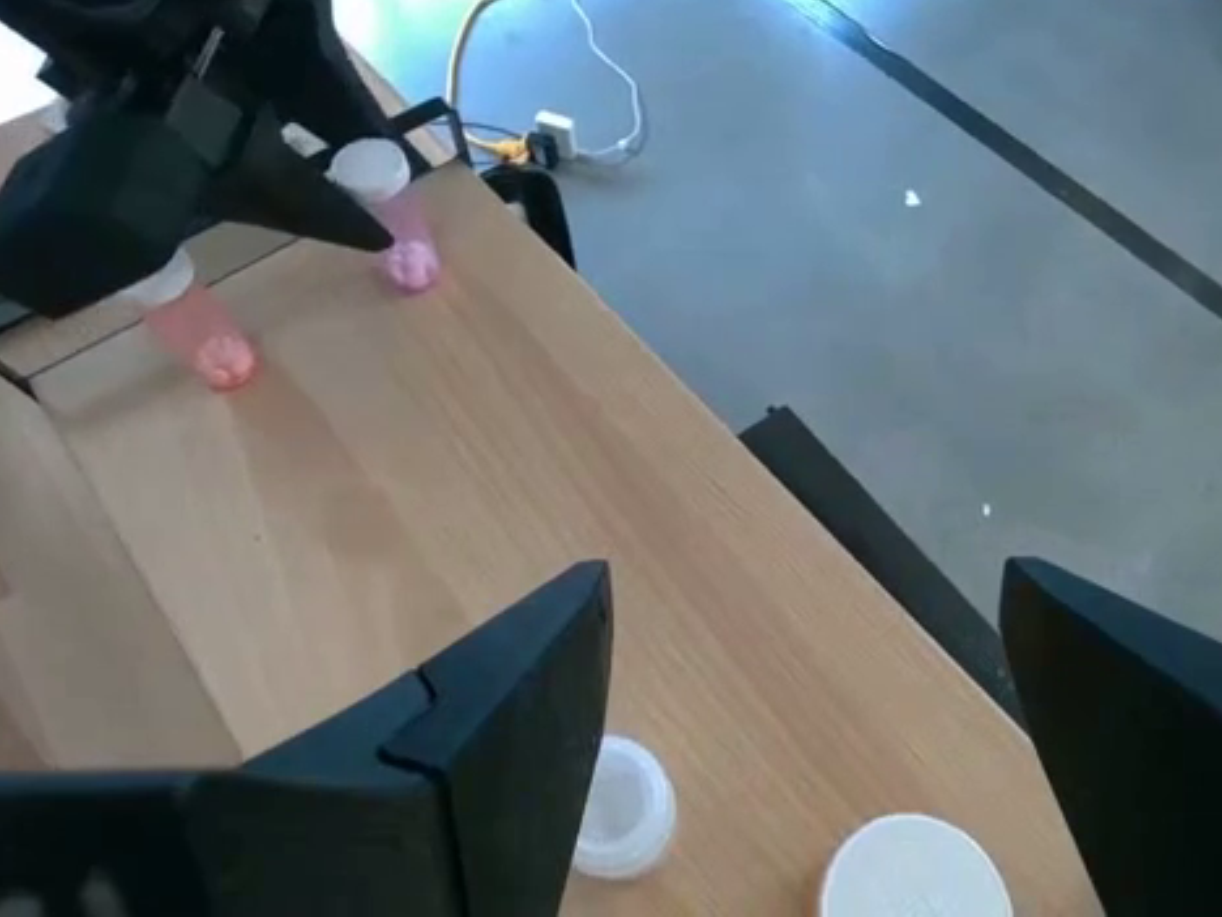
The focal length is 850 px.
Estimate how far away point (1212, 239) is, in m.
1.790
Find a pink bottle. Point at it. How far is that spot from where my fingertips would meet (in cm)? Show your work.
Where the fingertips would meet: pixel (822, 590), depth ≈ 10.9 cm
Pink bottle: pixel (372, 168), depth ≈ 31.2 cm
Forward = object depth − fingertip depth = 31.2 − 10.9 = 20.3 cm
Right of the fingertips ≈ -14.7 cm
Down from the fingertips ≈ -12.1 cm
Total distance = √(forward² + right² + down²) = √(20.3² + (-14.7)² + (-12.1)²) = 27.8 cm
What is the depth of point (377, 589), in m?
0.294
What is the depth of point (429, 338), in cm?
34.5
